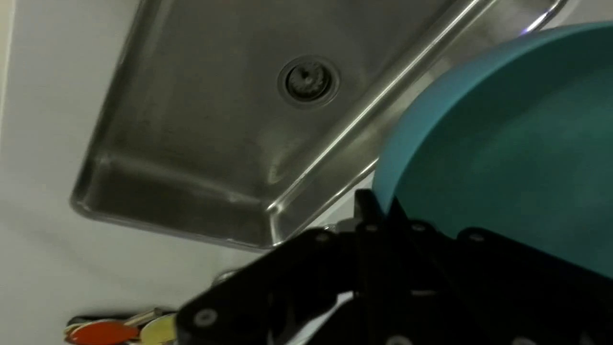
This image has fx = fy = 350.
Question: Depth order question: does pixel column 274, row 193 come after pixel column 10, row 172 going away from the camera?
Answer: Yep.

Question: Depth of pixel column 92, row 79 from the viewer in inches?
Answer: It's roughly 16.9 inches from the lens.

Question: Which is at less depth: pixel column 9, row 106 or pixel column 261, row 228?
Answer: Pixel column 9, row 106 is in front.

